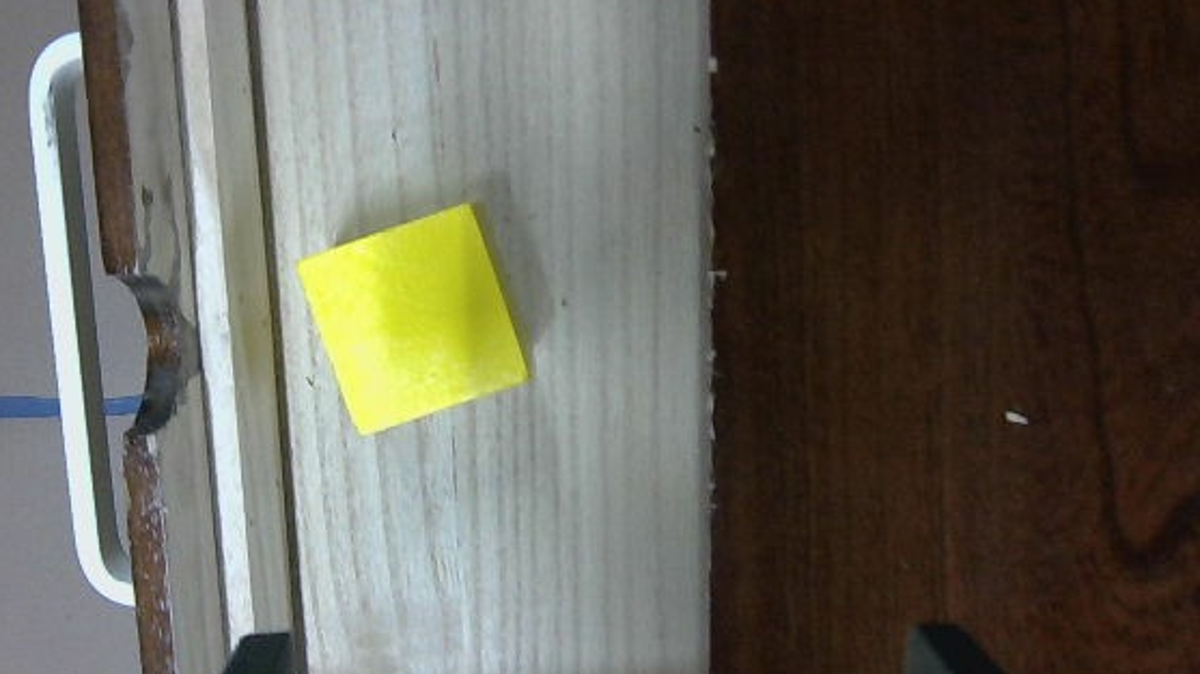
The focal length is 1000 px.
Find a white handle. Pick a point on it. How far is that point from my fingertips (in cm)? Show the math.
Where the fingertips would meet: pixel (593, 650), depth ≈ 16.0 cm
White handle: pixel (59, 72), depth ≈ 27.6 cm
Forward = object depth − fingertip depth = 27.6 − 16.0 = 11.6 cm
Right of the fingertips ≈ -13.9 cm
Down from the fingertips ≈ -11.8 cm
Straight-line distance = √(forward² + right² + down²) = √(11.6² + (-13.9)² + (-11.8)²) = 21.6 cm
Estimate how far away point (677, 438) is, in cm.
31.6
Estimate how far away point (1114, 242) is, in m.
0.221
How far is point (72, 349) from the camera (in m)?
0.286
